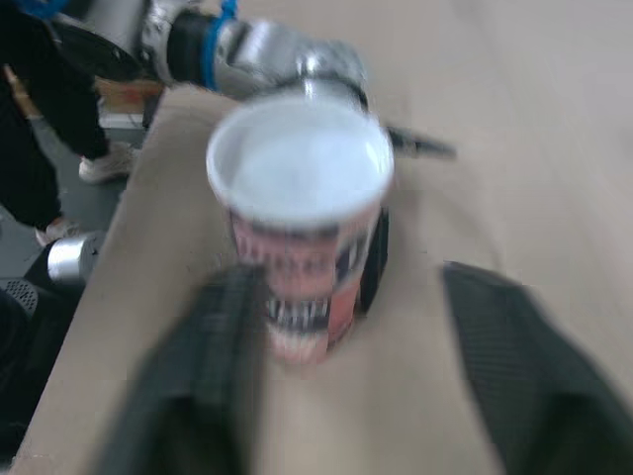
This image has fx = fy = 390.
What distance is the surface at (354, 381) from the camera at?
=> 21.5 centimeters
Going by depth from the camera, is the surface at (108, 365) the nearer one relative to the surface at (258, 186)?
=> no
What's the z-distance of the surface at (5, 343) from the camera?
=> 34.1 centimeters
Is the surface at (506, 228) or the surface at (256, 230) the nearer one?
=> the surface at (256, 230)
